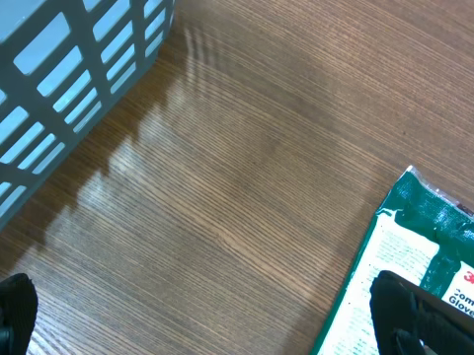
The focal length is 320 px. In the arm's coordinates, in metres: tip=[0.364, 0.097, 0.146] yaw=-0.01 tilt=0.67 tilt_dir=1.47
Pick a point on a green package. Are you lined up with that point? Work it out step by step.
Green package: at (431, 242)
Where the gripper would land if lowered straight down: (189, 263)
Error right in the image ~ 0.195 m
Error up in the image ~ 0.017 m
Image right, in the arm's axes = (cos(yaw), sin(yaw)) = (cos(-0.01), sin(-0.01)) = (1.000, -0.010)
Image up, in the arm's axes = (-sin(yaw), cos(yaw)) = (0.010, 1.000)
Move = error right * image right + error up * image up = 0.195 * (1.000, -0.010) + 0.017 * (0.010, 1.000) = (0.195, 0.015) m
New position = tip + move = (0.364, 0.097) + (0.195, 0.015) = (0.559, 0.112) m
Length of the move = sqrt(0.195**2 + 0.015**2) = 0.196 m
Lined up (within 0.02 m)? 0.196 >= 0.02, so no
